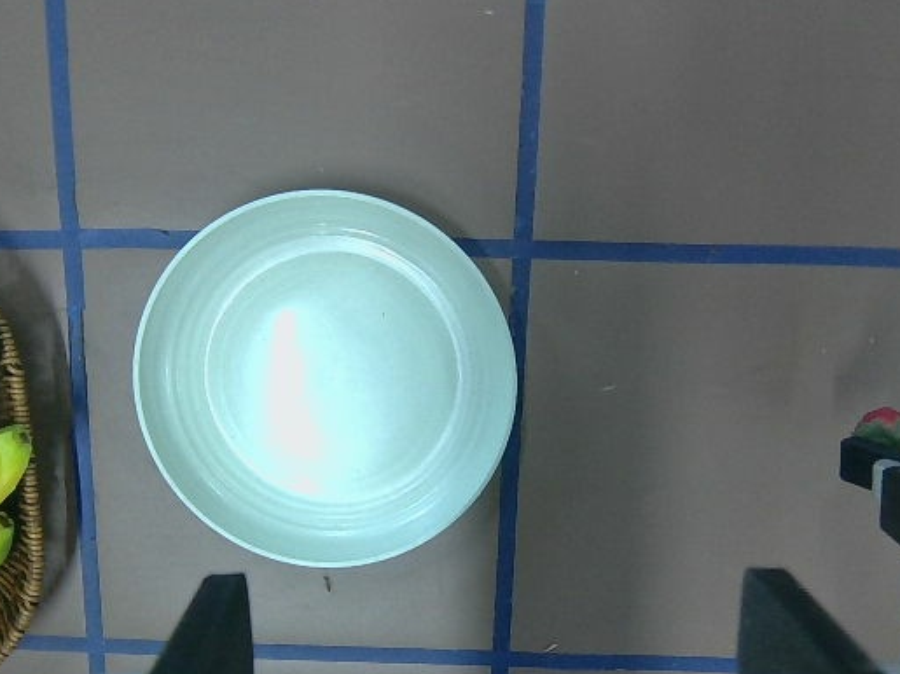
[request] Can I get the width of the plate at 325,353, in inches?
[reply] 7.7 in.
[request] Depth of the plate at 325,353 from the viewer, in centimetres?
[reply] 43.5 cm.
